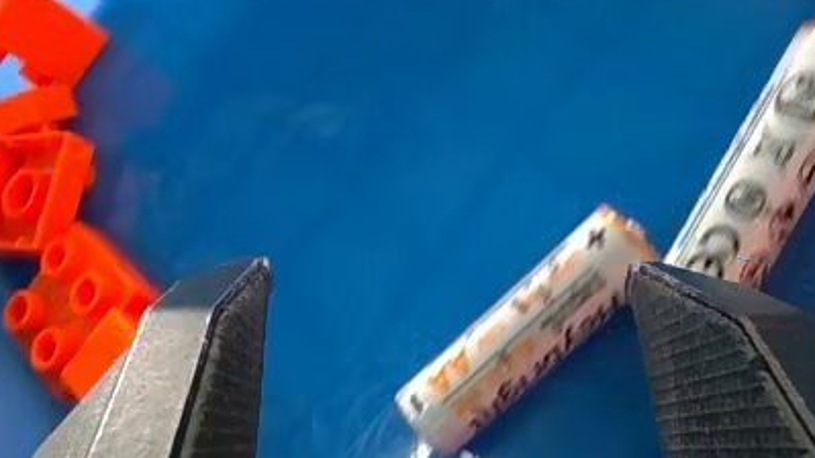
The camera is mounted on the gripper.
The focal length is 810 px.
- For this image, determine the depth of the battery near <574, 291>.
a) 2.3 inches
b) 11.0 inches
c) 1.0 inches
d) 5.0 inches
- d
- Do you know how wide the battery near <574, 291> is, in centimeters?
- 1.3 centimeters
